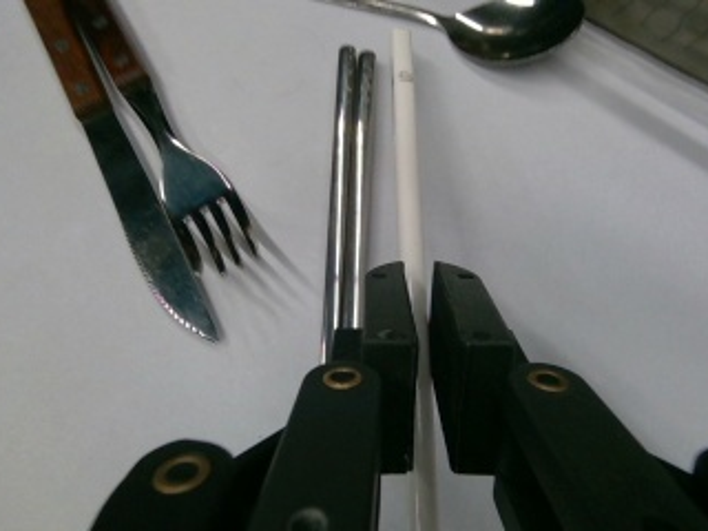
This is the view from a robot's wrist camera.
Looking at this photo, what's the depth of point <664, 445> in cm?
Answer: Approximately 12.1 cm.
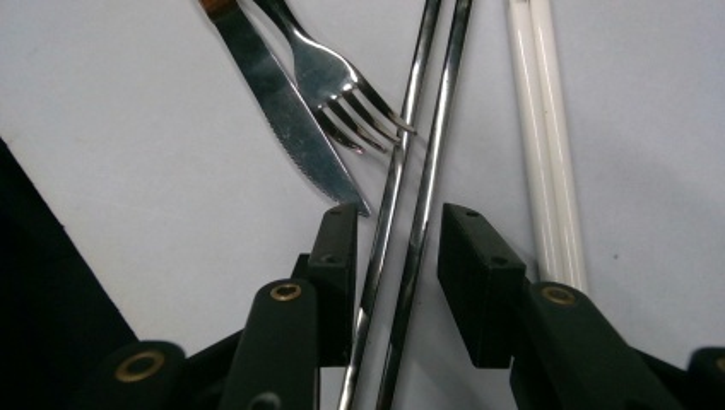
Looking at this photo, what's the depth of point <306, 303> in cm?
Answer: Approximately 6.4 cm.
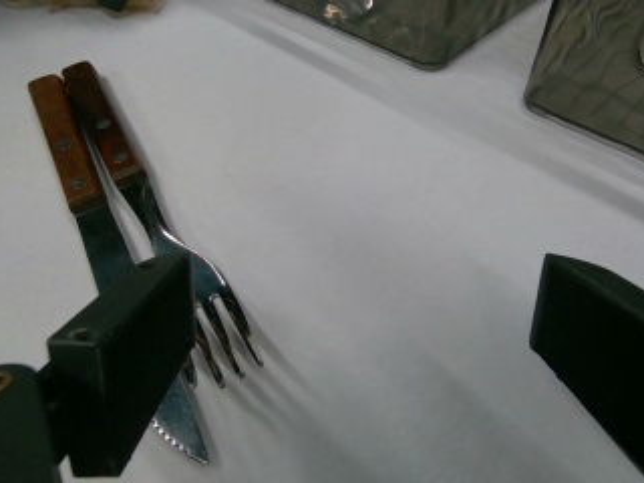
Looking at this photo, what's the depth of point <254, 347> in cm?
Answer: Approximately 13.1 cm.
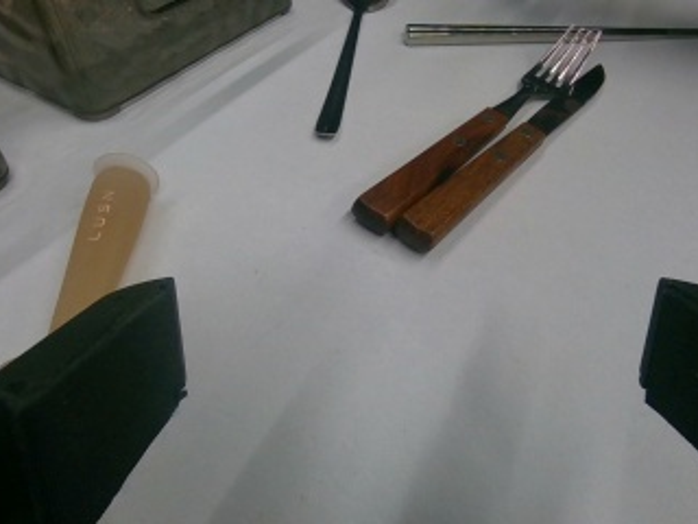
Looking at this photo, what's the depth of point <291, 453> in cm?
Answer: Approximately 12.5 cm.
